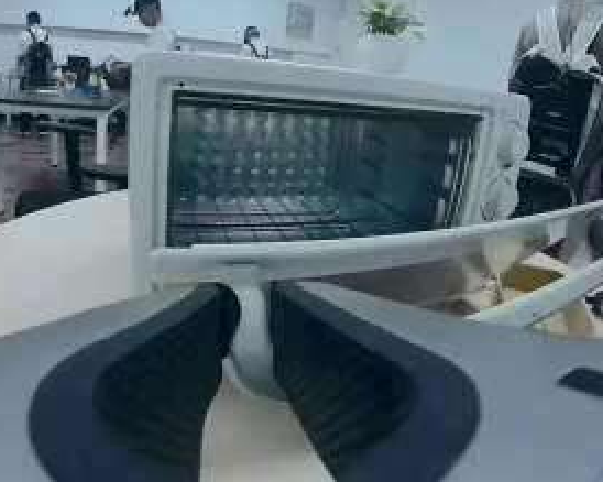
what depth is the spot at pixel (170, 73) at
(in cm) No need to be exact.
approx. 19 centimetres
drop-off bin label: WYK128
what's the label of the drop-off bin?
the drop-off bin label is WYK128.
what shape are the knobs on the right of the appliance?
round
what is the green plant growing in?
a white pot
Tell me how far into the scene the point near (251, 340) sits, measured from the camera. (in cm) No need to be exact.
approx. 12 centimetres
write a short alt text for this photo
a gripper holds the handle of a white toaster oven with its door open in a bright room.
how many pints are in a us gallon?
8 pints
